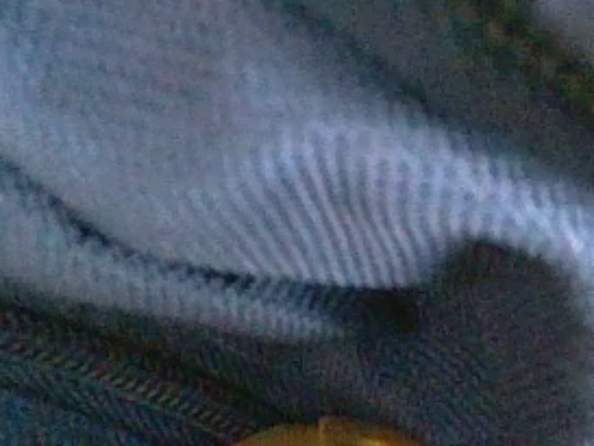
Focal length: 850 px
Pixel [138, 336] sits 8.4 centimetres from the camera.
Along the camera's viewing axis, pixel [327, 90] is 6.2 centimetres out.
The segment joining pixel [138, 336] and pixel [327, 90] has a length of 3.5 centimetres.
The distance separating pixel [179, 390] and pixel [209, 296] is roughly 1.7 centimetres.
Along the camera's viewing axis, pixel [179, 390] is 8.7 centimetres out.
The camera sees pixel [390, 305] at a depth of 8.0 centimetres.
